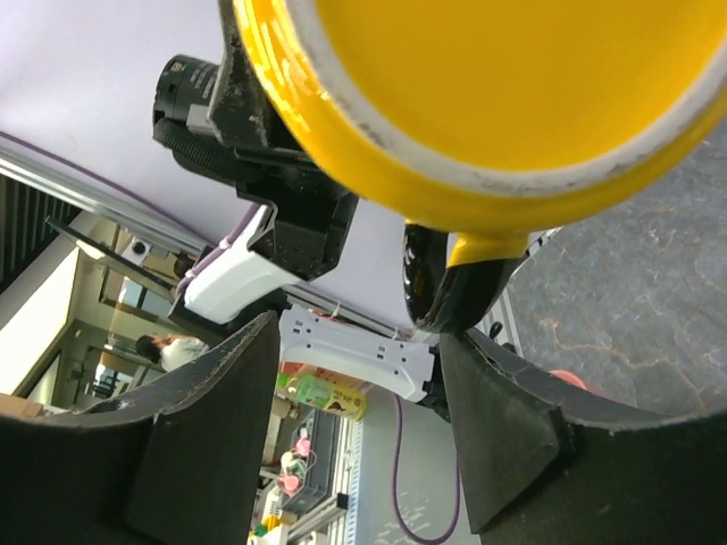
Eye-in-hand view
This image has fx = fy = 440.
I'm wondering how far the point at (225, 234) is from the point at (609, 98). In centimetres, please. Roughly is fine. about 82 centimetres
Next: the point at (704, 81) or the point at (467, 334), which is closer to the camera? the point at (704, 81)
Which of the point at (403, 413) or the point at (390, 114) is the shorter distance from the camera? the point at (390, 114)
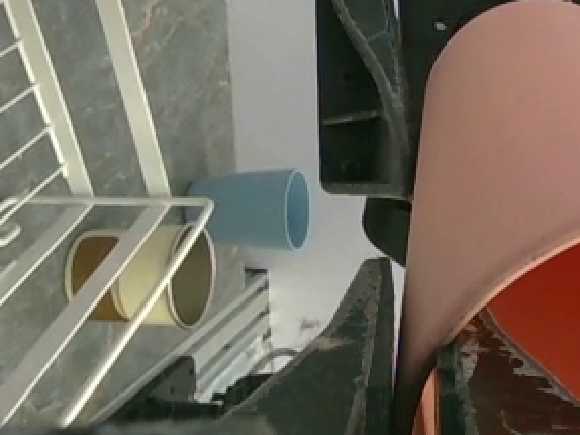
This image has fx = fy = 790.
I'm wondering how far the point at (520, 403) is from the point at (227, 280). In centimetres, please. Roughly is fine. about 81 centimetres
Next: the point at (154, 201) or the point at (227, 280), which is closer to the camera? the point at (154, 201)
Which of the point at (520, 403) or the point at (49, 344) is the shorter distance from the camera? the point at (520, 403)
